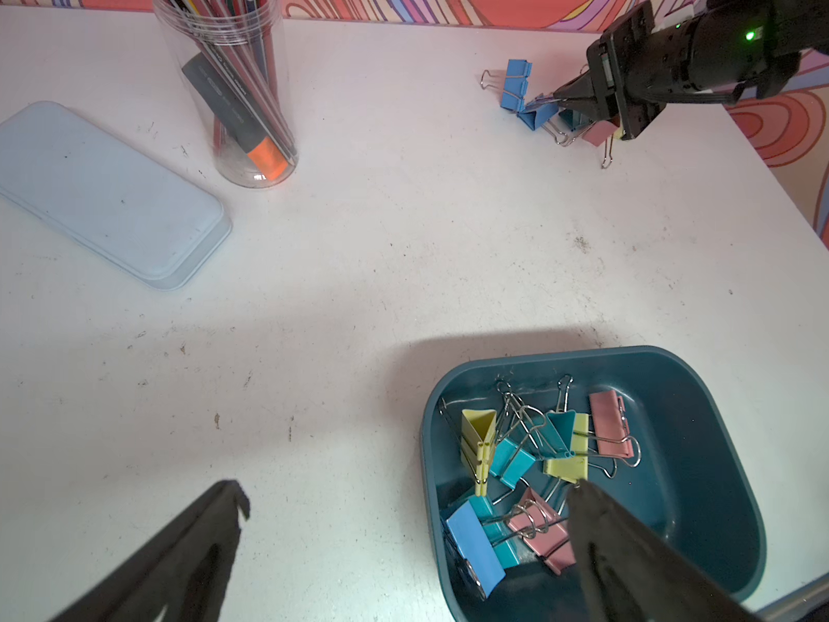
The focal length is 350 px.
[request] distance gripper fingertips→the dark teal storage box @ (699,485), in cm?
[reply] 32.5 cm
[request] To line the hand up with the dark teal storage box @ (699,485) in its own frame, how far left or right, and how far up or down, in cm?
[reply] 24.6 cm to the right, 16.6 cm down
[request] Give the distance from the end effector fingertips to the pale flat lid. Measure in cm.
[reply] 35.1 cm
